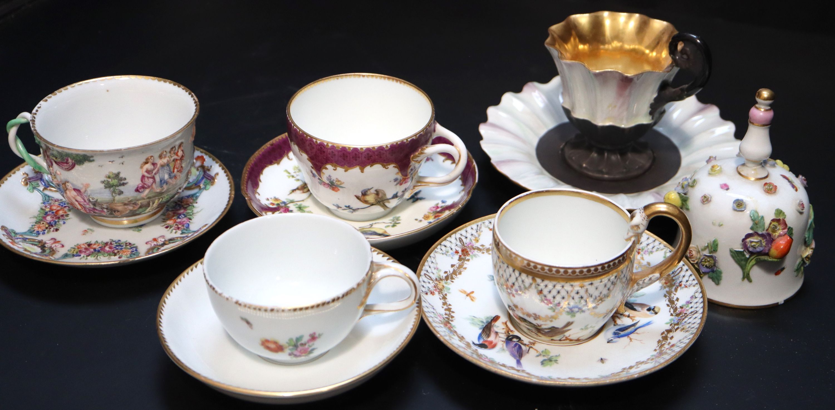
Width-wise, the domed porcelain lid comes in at 74mm.
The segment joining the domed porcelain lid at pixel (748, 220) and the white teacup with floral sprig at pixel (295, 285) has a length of 227mm.
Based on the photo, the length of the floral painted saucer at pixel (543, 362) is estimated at 134mm.
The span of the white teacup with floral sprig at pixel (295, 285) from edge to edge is 99mm.
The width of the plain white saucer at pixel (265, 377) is 111mm.
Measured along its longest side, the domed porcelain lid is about 107mm.
